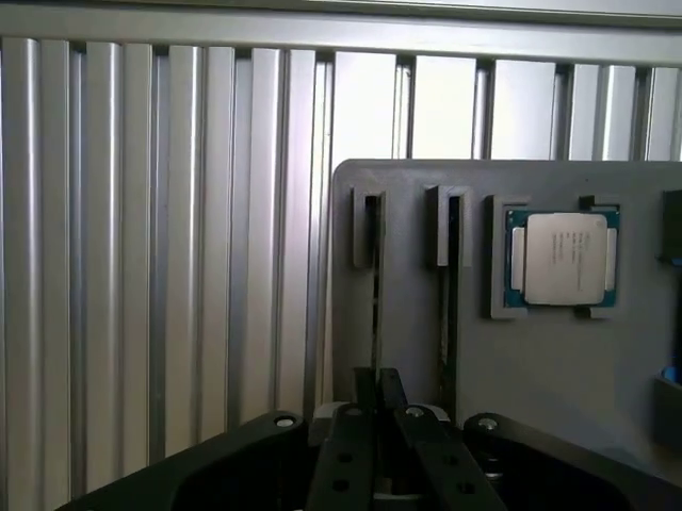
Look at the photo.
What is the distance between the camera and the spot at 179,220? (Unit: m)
It's 0.207m away.

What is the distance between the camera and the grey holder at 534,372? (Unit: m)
It's 0.204m away.

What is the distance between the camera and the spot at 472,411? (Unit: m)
It's 0.205m away.

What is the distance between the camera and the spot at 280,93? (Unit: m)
It's 0.205m away.

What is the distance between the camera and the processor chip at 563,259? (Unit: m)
It's 0.188m away.

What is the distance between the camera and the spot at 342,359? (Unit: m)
It's 0.205m away.

